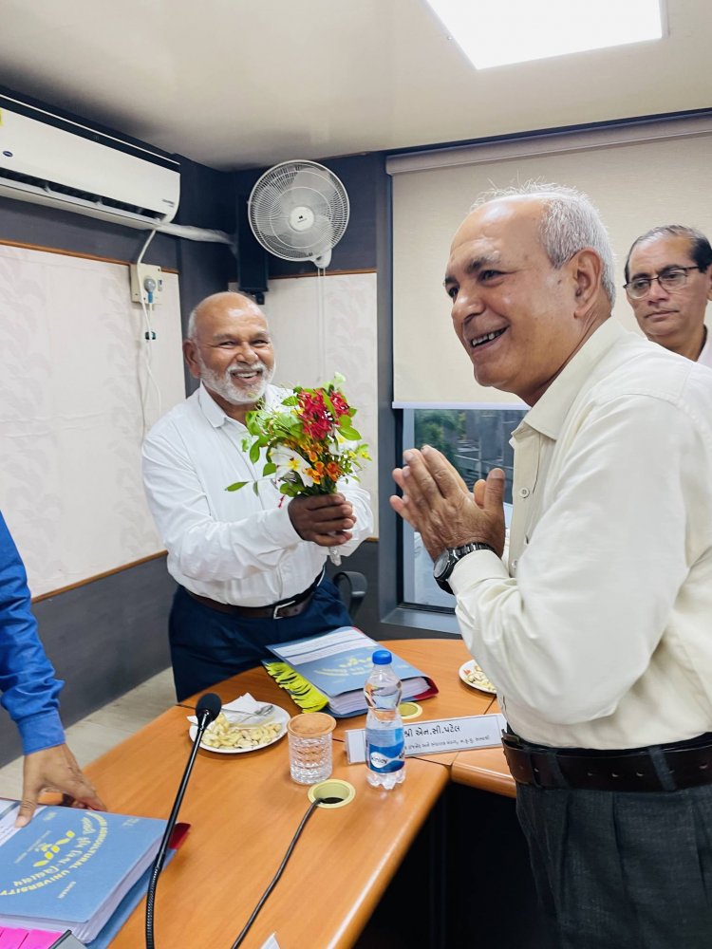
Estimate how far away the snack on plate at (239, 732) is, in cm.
147.4
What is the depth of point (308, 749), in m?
1.313
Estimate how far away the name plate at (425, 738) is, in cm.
144.5
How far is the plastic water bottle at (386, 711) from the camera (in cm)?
129.6
